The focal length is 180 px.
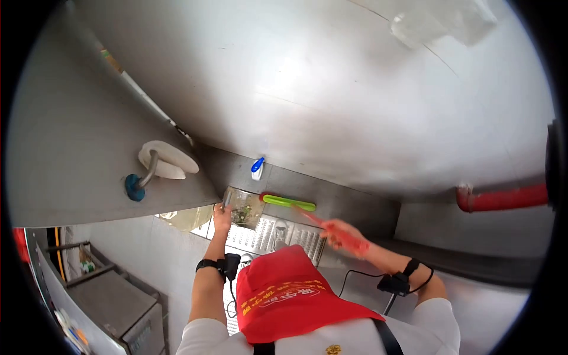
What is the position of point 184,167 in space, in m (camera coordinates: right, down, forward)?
(-0.322, 0.000, 0.532)

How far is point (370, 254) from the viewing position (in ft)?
1.22

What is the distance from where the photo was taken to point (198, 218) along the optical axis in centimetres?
91.6

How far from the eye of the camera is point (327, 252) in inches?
49.64

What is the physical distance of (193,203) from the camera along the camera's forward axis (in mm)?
637

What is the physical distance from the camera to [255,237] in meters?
1.23

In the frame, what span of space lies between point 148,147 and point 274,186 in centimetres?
98.5

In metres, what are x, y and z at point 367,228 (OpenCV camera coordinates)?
(0.736, 0.534, 1.406)

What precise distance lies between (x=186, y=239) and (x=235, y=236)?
0.39m

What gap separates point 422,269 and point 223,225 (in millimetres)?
533

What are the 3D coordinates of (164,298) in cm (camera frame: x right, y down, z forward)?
(-109.7, 121.7, 108.4)

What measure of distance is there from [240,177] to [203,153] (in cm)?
37.5

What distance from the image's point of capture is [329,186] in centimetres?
145.4

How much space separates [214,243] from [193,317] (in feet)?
0.71

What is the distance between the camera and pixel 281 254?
78.2 centimetres

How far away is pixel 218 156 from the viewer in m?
1.30

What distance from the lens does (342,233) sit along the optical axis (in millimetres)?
418
